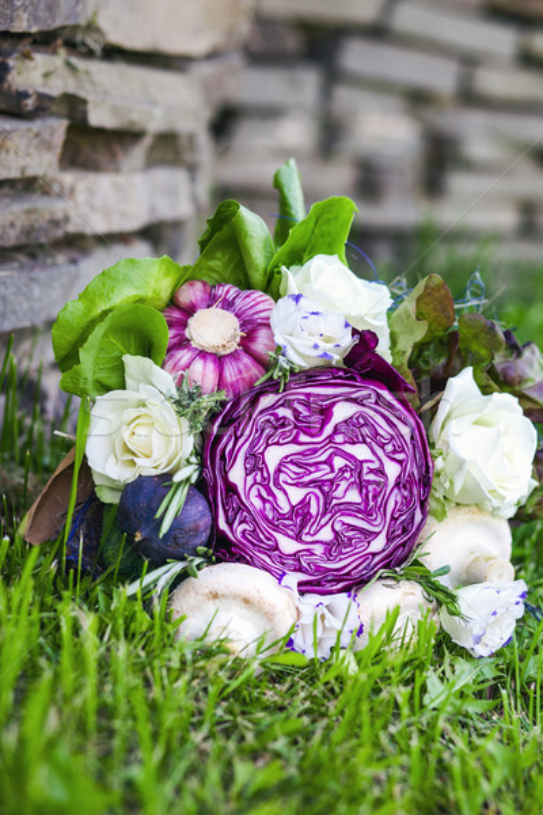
(1) Looking at this photo, what's the depth of the white rose at x=482, y=447? (Unit: centimetres)
Solution: roughly 68.9 centimetres
(2) How far away from the viewer does the rosemary sprig at x=426, y=583 sit? (Unit: centimetres)
Solution: roughly 67.5 centimetres
(3) From the camera, how far is the halved red cabbage at x=318, y=477? (Unit: centimetres)
Solution: roughly 64.7 centimetres
(4) For this image, determine the depth of the mushroom cap at x=234, y=607. (Unit: centimetres)
Solution: roughly 63.4 centimetres
(5) I need to know: is the stone block at x=125, y=200 over 50 centimetres from the camera?
Solution: yes
(6) Checking: how far is the spot at x=379, y=613 from my camera right now? (Unit: centimetres)
Solution: roughly 65.6 centimetres
(7) What's the depth of the leafy green at x=113, y=296 in this frame? (Unit: centimetres)
Solution: roughly 66.9 centimetres
